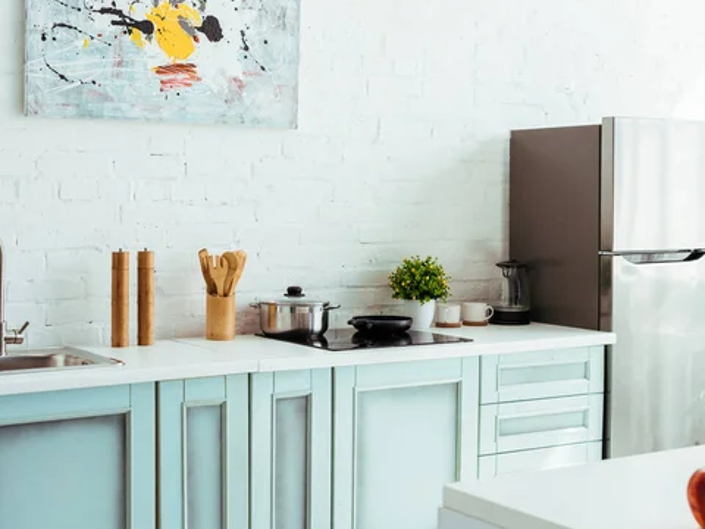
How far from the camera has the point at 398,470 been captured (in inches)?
145

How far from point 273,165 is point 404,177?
595mm

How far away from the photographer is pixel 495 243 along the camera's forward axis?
4656mm

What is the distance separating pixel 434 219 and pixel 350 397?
116 cm

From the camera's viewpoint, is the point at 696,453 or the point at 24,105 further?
the point at 24,105

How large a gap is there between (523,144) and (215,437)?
1.98 m

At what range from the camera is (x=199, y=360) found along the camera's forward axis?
330cm

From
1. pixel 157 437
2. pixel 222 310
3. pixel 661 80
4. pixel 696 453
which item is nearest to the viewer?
pixel 696 453

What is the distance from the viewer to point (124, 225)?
375 cm

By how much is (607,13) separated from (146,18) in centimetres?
221

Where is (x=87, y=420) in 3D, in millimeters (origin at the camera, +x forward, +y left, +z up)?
(3059, 722, -426)

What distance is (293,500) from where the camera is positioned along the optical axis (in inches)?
136

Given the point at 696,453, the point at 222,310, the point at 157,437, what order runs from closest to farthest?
the point at 696,453
the point at 157,437
the point at 222,310

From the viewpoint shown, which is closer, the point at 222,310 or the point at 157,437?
the point at 157,437

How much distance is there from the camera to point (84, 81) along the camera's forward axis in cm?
361

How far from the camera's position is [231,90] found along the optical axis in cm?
390

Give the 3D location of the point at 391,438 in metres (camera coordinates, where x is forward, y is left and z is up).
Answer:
(3.65, -0.13, -0.57)

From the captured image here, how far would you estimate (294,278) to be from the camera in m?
4.12

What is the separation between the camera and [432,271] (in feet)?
13.6

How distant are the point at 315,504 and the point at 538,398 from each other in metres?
0.96

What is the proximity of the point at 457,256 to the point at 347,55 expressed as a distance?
37.1 inches

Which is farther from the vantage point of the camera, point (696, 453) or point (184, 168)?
point (184, 168)

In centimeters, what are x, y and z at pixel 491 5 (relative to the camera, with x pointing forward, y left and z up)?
(459, -57, 106)
